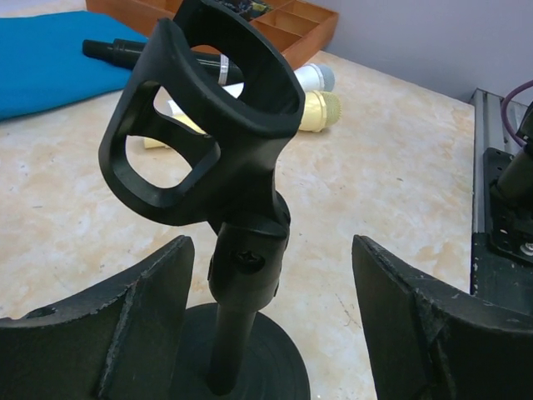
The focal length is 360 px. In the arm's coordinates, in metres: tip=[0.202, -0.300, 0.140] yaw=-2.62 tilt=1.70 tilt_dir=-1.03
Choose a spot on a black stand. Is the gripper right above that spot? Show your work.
Black stand: pixel (246, 167)
Where the gripper would land: (244, 363)
Gap right in the picture ≈ -0.015 m
Gap up in the picture ≈ -0.033 m, ignoring height (the point only appears above the landing spot because of the viewpoint)
Picture right, in the arm's axes = (cos(yaw), sin(yaw)) = (cos(-2.62), sin(-2.62)) = (-0.867, -0.498)
Picture up, in the arm's axes = (-sin(yaw), cos(yaw)) = (0.498, -0.867)
Move = gap right · picture right + gap up · picture up = -0.015 · (-0.867, -0.498) + (-0.033) · (0.498, -0.867) = (-0.003, 0.036) m
Target = tip + move = (0.202, -0.300) + (-0.003, 0.036) = (0.199, -0.264) m
Distance to move = √((-0.003)² + 0.036²) = 0.036 m
Lined up (within 0.02 m)? 0.036 ≥ 0.02, so no
